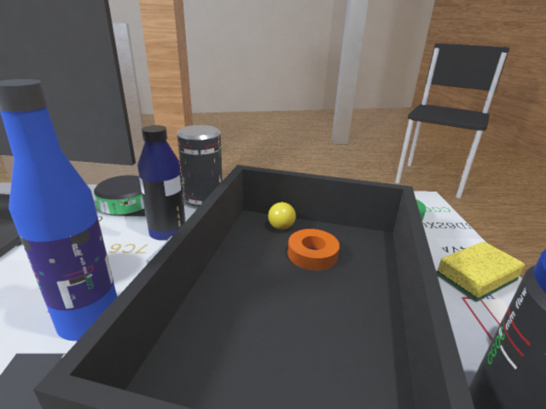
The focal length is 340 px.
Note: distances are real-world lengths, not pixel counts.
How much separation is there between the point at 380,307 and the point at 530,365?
167 mm

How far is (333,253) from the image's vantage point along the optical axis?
42.7 cm

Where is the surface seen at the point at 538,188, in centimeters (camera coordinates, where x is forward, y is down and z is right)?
(232.2, -10.7, 180.0)

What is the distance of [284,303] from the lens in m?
0.375

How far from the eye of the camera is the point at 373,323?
1.163 ft

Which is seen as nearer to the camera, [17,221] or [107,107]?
[17,221]

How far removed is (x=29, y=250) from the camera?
0.917 feet

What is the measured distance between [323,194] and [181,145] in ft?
0.740

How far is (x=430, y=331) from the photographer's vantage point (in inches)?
10.47

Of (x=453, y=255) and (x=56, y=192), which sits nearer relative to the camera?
(x=56, y=192)

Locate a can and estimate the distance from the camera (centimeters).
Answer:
(200, 162), 51.8 centimeters

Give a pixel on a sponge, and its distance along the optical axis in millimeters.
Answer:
(479, 270), 399 millimeters

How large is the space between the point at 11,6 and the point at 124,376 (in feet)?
1.208

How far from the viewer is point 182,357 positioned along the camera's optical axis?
312 millimetres

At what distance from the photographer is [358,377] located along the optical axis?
0.985 feet

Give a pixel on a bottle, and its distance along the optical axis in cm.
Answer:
(160, 184), 43.6 cm

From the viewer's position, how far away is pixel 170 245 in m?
0.340

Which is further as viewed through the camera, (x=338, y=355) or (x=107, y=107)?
(x=107, y=107)

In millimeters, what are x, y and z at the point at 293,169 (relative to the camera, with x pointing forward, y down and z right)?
(2486, -257, 152)

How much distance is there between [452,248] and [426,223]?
6.7cm
